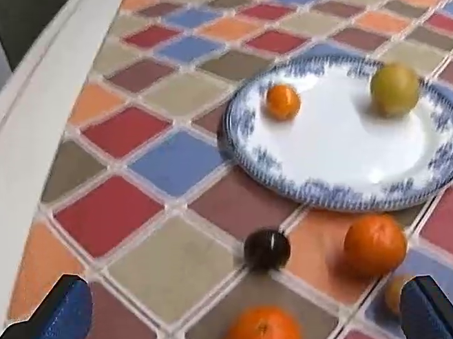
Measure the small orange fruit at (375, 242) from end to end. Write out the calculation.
Real size ≈ 3.8 cm
Edge pixels: (375, 214), (375, 276)
Size in the image = 276 - 214 = 62 px
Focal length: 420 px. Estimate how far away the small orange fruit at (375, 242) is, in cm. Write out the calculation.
Distance = focal length · real size / size in the image = 420 · 3.8 / 62 = 25.7 cm
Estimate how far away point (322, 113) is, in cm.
38.8
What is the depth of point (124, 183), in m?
0.335
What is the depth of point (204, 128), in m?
0.383
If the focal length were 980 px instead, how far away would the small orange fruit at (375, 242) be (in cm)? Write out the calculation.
Distance = focal length · real size / size in the image = 980 · 3.8 / 62 = 60.1 cm
